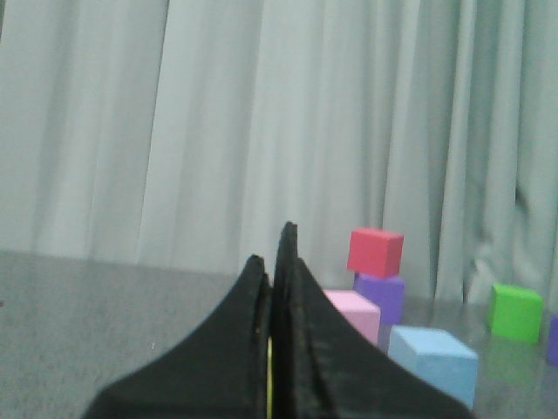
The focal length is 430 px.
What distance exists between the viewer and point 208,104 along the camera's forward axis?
2.489ft

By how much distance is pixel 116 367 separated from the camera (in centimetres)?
40.0

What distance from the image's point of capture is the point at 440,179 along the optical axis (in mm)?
793

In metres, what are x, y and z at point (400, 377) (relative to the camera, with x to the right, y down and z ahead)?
(0.019, 0.029, 0.066)

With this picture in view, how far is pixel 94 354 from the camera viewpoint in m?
0.421

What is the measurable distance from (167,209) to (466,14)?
627 mm

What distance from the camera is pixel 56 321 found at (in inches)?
19.13

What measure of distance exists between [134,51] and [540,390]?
759 mm

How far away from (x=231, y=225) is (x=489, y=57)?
564mm

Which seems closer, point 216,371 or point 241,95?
point 216,371

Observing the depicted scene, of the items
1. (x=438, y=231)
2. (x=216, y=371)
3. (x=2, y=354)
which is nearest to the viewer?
(x=216, y=371)

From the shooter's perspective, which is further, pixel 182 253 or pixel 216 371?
pixel 182 253

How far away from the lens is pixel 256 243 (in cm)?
78.1

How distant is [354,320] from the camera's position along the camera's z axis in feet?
1.533

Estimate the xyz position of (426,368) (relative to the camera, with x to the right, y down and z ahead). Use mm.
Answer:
(127, 154, 372)

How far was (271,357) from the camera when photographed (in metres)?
0.118

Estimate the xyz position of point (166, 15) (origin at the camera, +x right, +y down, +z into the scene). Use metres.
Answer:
(-0.198, -0.307, 0.757)

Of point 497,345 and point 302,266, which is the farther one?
point 497,345

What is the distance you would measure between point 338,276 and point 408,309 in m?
0.137

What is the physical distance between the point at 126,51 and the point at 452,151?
601mm

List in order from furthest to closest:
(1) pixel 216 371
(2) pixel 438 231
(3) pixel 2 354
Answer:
(2) pixel 438 231 > (3) pixel 2 354 > (1) pixel 216 371

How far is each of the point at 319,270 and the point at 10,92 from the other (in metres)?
0.630

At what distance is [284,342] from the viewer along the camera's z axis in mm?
95
